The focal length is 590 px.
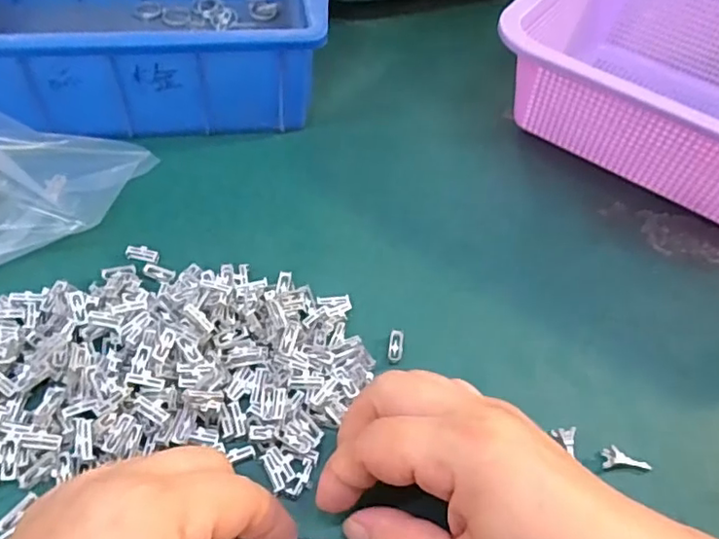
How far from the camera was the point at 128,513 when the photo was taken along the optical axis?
0.16 metres

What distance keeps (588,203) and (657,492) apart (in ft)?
0.56

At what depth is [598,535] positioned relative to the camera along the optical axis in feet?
0.58

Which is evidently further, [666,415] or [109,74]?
[109,74]

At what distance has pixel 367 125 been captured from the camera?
39.4cm

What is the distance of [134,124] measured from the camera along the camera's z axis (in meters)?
0.35

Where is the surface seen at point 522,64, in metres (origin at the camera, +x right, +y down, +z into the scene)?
(0.098, -0.123, 0.359)

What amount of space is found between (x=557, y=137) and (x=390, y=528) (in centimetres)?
27.1

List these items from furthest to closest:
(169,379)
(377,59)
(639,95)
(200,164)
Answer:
(377,59)
(200,164)
(639,95)
(169,379)

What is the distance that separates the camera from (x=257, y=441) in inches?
9.66

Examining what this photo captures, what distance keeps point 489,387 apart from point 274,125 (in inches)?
8.19

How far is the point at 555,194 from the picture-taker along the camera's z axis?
0.36 metres

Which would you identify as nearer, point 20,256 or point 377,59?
point 20,256

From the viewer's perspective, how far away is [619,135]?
1.156ft

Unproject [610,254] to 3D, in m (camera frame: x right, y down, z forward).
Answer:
(0.141, -0.009, 0.338)

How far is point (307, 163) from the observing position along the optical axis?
36.1cm

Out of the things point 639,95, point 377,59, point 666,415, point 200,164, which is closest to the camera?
point 666,415

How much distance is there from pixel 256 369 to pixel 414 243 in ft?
0.39

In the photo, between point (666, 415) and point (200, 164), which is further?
point (200, 164)

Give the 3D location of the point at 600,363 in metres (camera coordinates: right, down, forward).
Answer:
(0.118, 0.046, 0.295)

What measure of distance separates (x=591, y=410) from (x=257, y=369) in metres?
0.15

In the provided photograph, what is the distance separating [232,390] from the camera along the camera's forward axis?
257 millimetres

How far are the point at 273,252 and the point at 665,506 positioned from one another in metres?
0.21
